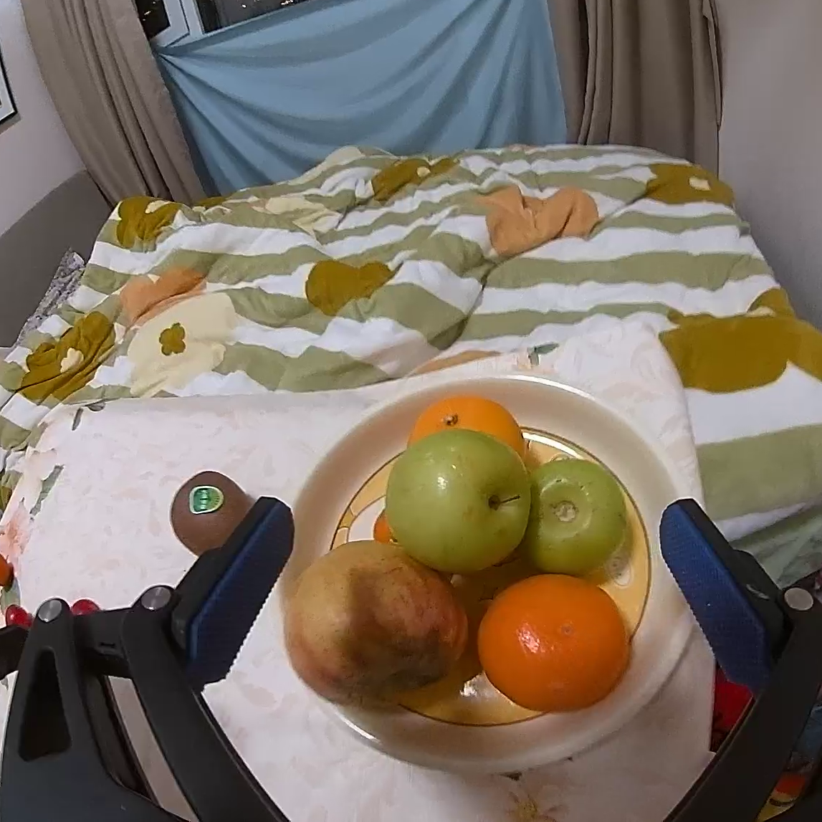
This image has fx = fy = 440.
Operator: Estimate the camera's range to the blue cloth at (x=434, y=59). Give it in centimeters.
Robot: 108
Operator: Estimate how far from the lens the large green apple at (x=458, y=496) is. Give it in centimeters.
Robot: 14
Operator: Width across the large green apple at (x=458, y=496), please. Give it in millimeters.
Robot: 51
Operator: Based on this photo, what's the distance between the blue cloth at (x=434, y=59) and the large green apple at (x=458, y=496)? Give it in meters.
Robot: 1.38
